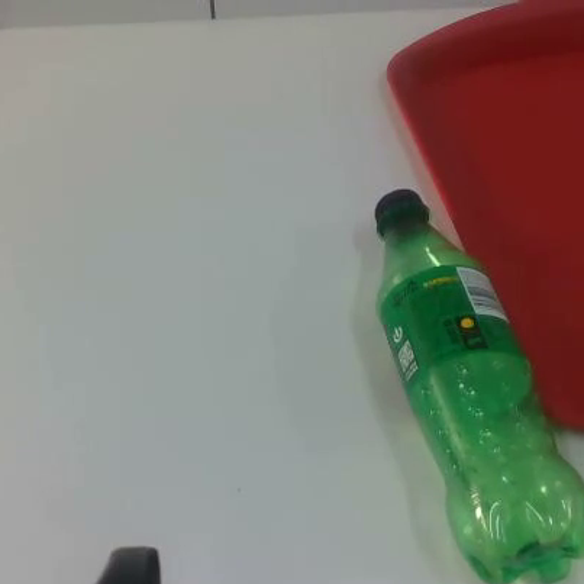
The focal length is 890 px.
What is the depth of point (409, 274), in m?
0.477
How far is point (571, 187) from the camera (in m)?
0.572
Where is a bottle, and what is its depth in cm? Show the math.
Pixel: (520, 507)
Edges: (416, 413), (528, 361)
Span in pixels = √((528 - 416)² + (413 - 361)²) = 123 px
Physical span ≈ 5.8 cm
Distance from the camera = focal length · physical span / span in pixels = 890 · 5.8 / 123 = 42.0 cm
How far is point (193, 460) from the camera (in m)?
0.473
